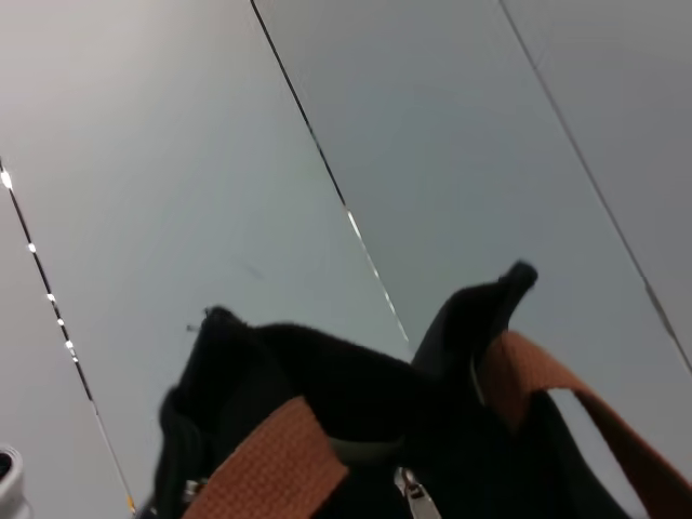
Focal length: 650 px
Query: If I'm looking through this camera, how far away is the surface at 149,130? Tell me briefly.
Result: 90.3cm.
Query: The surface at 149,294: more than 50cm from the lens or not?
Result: yes
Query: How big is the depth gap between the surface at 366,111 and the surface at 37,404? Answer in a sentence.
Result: Depth difference is 13.0cm.
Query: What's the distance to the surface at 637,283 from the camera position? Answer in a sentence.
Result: That's 62.4cm.
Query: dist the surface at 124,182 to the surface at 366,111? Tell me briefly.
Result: Straight line: 33.3cm.
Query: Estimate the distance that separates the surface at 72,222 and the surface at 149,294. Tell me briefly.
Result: Best guess: 13.0cm.
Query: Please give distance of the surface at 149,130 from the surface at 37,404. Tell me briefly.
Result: About 38.4cm apart.
